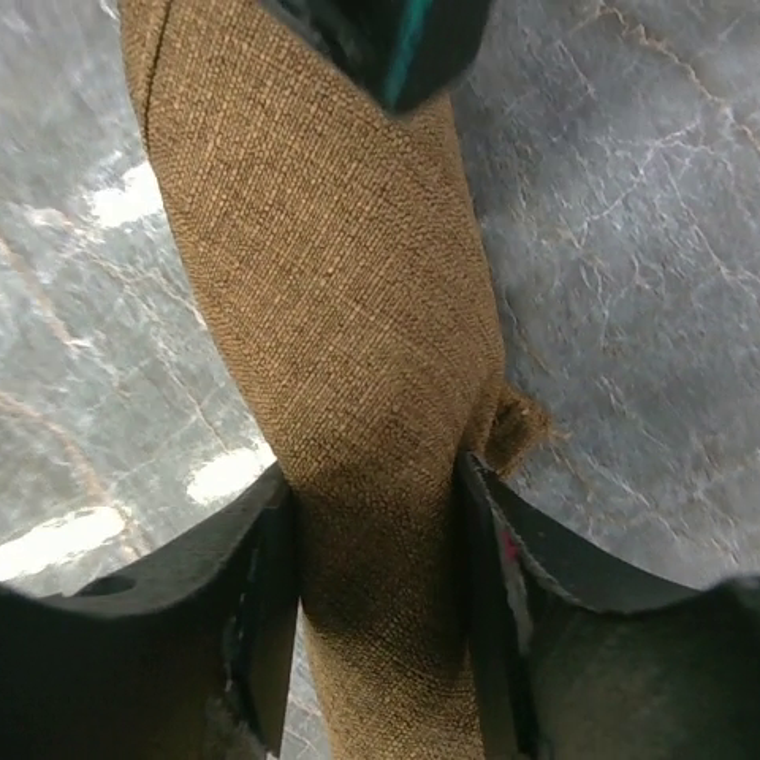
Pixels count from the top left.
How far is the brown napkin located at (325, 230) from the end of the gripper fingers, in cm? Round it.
Approximately 6 centimetres

